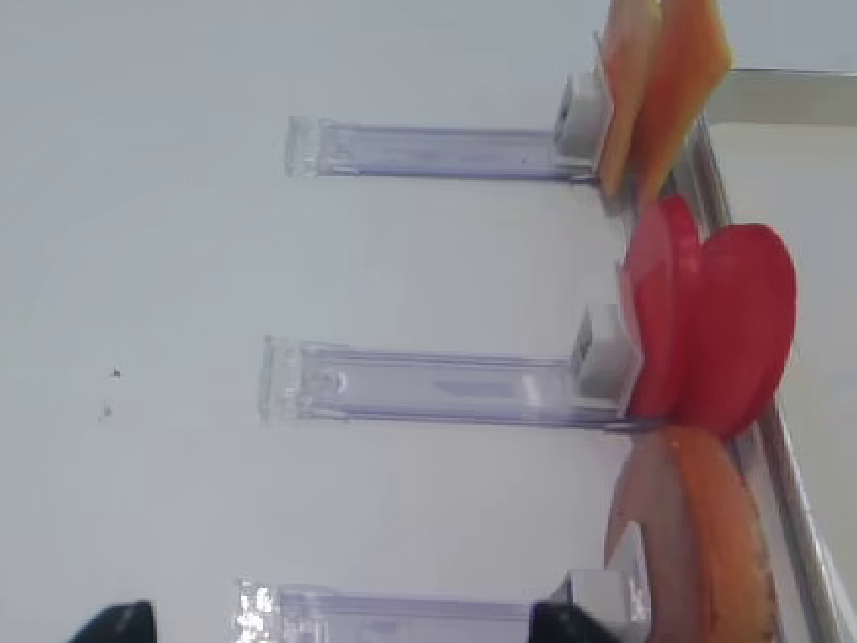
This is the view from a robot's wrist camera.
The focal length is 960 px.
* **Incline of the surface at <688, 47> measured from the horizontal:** 87°
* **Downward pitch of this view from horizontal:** 48°
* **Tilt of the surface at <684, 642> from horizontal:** 86°
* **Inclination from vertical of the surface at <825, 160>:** 88°
